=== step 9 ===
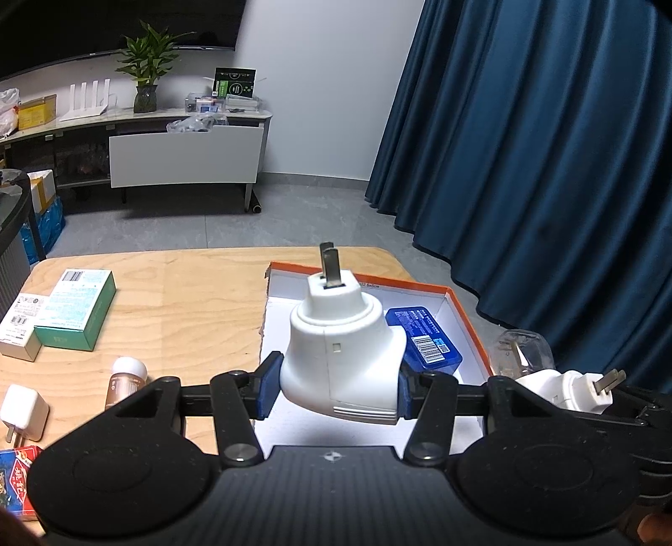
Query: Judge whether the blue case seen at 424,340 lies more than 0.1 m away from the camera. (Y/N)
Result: Y
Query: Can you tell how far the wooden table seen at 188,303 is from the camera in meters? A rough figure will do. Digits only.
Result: 0.33
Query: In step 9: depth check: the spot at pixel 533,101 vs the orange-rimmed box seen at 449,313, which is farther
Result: spot at pixel 533,101
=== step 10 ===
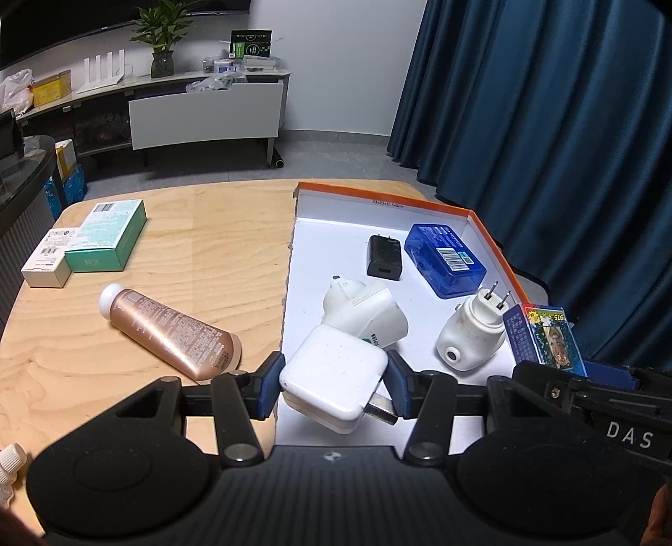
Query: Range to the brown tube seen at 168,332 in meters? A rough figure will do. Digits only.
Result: 0.21
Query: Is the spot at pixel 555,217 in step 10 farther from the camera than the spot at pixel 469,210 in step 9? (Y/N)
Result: N
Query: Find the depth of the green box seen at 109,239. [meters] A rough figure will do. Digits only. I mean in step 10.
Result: 0.25
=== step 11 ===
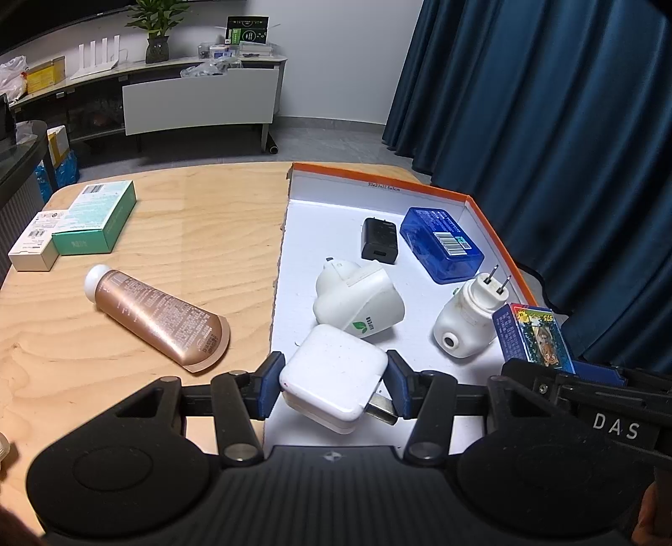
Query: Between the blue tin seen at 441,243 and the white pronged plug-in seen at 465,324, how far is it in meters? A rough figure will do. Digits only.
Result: 0.11
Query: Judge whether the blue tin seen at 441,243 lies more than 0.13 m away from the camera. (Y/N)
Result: Y
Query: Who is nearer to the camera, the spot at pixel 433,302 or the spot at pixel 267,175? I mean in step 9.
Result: spot at pixel 433,302
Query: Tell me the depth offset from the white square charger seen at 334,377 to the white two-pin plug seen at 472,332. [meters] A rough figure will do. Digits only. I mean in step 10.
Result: 0.09
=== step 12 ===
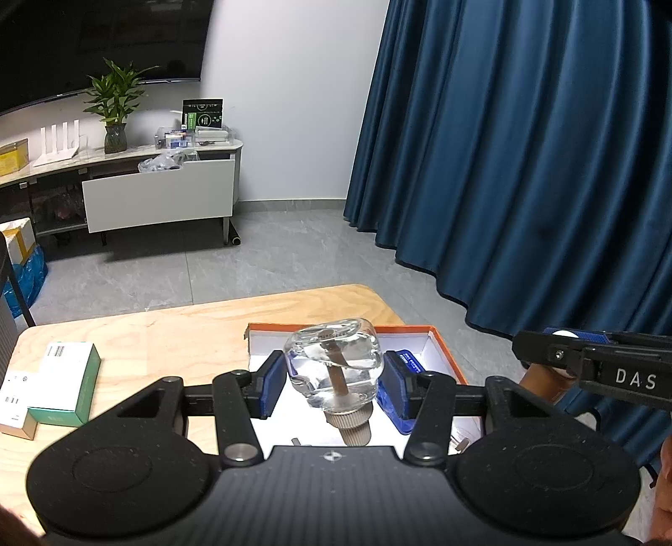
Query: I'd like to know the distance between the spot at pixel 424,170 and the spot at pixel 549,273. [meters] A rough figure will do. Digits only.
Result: 0.69
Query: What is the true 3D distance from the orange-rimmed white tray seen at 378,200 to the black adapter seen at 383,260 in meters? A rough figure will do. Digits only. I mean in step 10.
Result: 0.09
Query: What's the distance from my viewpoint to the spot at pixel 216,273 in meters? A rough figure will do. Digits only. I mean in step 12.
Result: 1.17
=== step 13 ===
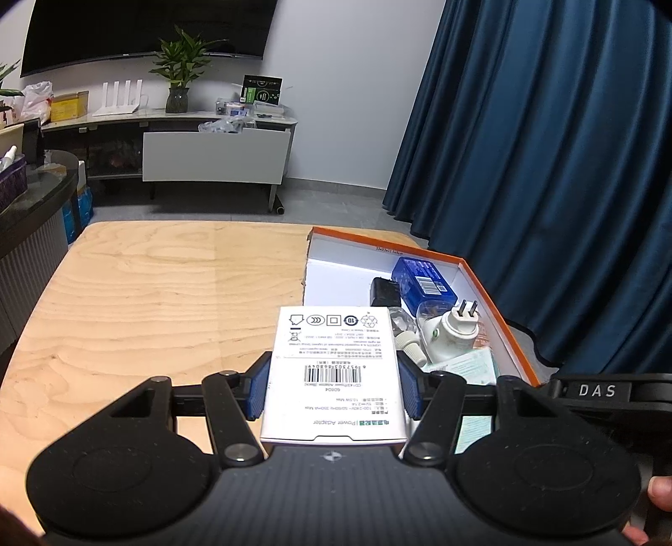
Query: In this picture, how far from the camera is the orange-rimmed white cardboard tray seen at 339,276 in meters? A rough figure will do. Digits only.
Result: 0.41
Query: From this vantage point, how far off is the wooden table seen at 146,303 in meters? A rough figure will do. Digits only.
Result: 0.29
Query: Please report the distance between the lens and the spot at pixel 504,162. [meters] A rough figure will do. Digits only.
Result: 1.13
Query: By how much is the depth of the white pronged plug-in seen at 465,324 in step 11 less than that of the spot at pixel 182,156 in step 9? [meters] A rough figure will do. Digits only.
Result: 0.77
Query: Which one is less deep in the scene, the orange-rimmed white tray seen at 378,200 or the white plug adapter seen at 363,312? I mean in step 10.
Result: white plug adapter
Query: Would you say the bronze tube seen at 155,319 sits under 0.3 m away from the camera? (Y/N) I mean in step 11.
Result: Y
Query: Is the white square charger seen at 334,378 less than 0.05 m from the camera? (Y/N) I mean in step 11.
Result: N
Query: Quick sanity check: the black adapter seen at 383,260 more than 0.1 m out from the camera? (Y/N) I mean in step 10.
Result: Y
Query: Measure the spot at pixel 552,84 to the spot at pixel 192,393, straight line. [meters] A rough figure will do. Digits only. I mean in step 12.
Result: 1.21
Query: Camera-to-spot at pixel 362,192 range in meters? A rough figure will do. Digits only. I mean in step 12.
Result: 1.66
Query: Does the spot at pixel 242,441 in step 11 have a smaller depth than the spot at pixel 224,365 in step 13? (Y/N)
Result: Y
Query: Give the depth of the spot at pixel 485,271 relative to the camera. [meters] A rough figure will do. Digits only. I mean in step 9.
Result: 1.16
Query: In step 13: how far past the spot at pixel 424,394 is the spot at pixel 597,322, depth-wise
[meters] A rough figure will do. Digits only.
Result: 0.70
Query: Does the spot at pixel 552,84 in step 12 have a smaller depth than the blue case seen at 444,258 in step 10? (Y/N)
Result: N
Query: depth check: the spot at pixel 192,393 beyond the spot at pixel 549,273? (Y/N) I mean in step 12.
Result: N
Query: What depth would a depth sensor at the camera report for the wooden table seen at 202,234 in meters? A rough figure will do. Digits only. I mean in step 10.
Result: 0.33
